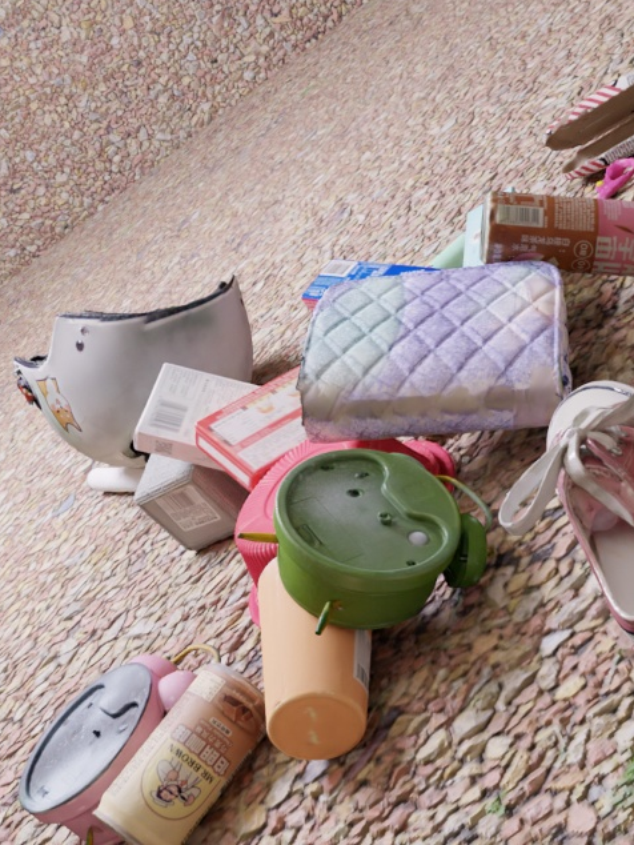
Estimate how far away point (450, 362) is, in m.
0.85
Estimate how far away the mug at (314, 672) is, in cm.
76.8
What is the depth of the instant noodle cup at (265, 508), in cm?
91.5
